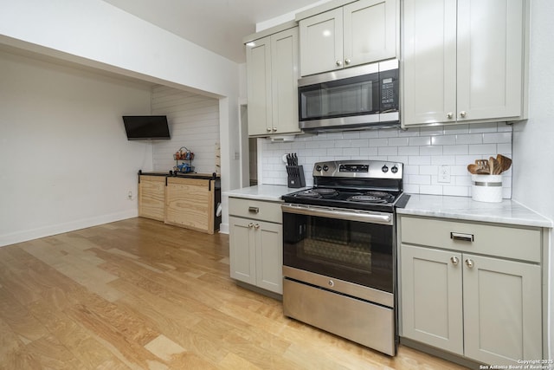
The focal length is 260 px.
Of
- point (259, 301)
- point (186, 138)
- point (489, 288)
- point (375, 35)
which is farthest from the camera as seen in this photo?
point (186, 138)

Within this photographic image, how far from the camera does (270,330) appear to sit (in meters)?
1.92

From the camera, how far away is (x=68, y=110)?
4.56 metres

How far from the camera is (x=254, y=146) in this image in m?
5.46

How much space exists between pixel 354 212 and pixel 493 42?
4.30 ft

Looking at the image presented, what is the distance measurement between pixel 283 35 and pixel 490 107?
1.72m

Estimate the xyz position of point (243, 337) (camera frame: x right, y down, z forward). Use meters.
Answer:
(-0.24, 1.08, 1.85)

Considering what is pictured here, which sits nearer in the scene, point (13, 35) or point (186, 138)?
point (13, 35)

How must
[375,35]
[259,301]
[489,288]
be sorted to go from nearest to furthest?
[489,288] → [375,35] → [259,301]

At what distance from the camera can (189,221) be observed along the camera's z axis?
472cm

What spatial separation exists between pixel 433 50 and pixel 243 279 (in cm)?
232

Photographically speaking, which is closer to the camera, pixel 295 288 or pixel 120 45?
pixel 295 288

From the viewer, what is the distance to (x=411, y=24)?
5.84ft

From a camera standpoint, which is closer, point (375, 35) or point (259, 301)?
point (375, 35)

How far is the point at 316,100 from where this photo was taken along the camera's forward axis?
7.17ft

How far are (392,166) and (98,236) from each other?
14.9 ft

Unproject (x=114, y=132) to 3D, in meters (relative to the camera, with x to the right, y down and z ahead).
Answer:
(-3.23, -1.05, 5.20)

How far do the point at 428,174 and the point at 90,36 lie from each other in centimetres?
324

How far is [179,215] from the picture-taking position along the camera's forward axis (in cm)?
486

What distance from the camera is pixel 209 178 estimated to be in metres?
4.45

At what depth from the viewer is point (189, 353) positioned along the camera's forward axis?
66.8 inches

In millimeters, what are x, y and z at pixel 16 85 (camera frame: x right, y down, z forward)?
(-3966, -1513, 3977)

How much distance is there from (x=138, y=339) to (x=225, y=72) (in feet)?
11.9
